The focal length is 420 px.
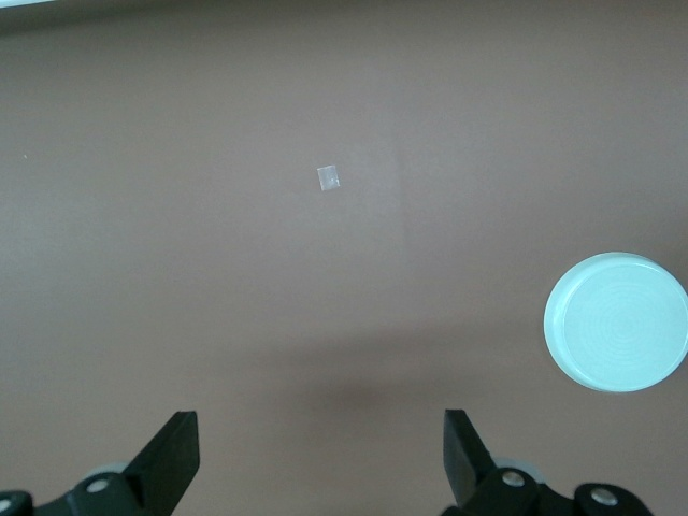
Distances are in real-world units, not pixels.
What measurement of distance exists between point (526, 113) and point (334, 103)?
9.48 inches

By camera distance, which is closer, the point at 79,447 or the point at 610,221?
the point at 610,221

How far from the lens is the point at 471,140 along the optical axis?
1.721 feet

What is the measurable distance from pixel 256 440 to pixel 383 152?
42.1cm

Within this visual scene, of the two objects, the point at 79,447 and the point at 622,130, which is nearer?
the point at 622,130

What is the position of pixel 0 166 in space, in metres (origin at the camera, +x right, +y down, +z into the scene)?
(-0.475, -0.132, 0.566)

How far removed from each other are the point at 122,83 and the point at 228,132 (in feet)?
0.522

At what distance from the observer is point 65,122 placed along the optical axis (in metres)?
0.557

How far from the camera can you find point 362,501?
1.841ft

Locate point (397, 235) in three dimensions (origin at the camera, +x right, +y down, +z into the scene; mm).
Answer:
(64, -34, 538)

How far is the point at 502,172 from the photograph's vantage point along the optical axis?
52.5 centimetres

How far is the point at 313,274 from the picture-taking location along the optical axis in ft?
1.795

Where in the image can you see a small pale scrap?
(330, 177)

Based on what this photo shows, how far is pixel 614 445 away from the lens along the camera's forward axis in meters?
0.538

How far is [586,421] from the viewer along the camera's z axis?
0.539 metres

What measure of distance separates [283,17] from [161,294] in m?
0.396

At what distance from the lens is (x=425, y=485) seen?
553 millimetres
